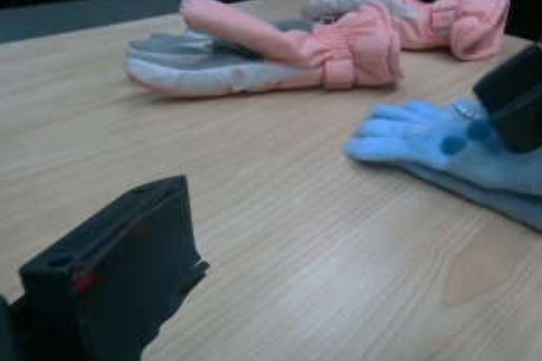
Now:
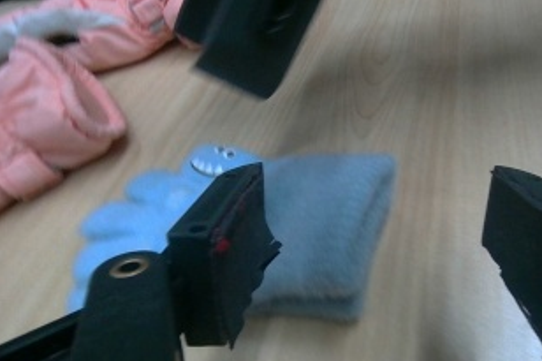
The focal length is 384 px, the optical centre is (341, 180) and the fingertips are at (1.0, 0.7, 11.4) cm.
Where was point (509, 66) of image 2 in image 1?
out of view
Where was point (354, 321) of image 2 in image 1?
out of view
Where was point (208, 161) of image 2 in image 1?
[470, 109]
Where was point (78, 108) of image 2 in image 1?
[397, 47]
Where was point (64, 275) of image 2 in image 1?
[341, 134]
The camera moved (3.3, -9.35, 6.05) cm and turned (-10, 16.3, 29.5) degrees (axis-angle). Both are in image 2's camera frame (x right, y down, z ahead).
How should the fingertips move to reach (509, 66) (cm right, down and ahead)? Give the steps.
Same point in image 1: out of view, so can't triangulate
Depth ≈ 21.7 cm
Right of the camera = (x − centre x) × depth ÷ focal length = (509 − 341) × 21.7 ÷ 384 = 9.5 cm
Down from the camera = (y − centre y) × depth ÷ focal length = (66 − 180) × 21.7 ÷ 384 = -6.4 cm
Offset = (right, down, depth) − fingertips = (9.5, -6.4, 21.7) − (1.0, 0.7, 11.4) = (8.5, -7.1, 10.3) cm
Between the fingers? no
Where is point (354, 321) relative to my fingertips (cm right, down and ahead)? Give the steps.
Same point in image 1: out of view, so can't triangulate
Depth ≈ 13.6 cm
Right of the camera = (x − centre x) × depth ÷ focal length = (354 − 341) × 13.6 ÷ 384 = 0.5 cm
Down from the camera = (y − centre y) × depth ÷ focal length = (321 − 180) × 13.6 ÷ 384 = 5.0 cm
Offset = (right, down, depth) − fingertips = (0.5, 5.0, 13.6) − (1.0, 0.7, 11.4) = (-0.5, 4.3, 2.2) cm
Between the fingers? no
